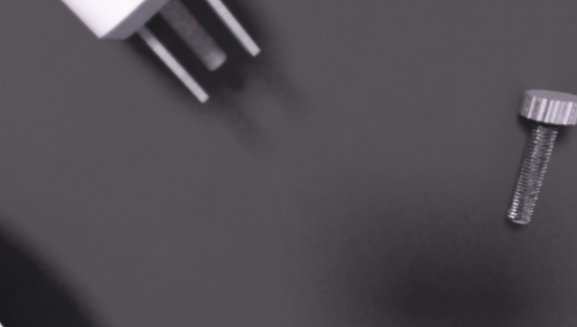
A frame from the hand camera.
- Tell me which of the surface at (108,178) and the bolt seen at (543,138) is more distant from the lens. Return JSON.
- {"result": "bolt seen at (543,138)"}
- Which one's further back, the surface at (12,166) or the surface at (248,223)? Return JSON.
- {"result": "surface at (248,223)"}
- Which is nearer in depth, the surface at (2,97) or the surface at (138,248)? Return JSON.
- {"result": "surface at (2,97)"}
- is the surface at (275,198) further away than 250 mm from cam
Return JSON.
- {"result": false}
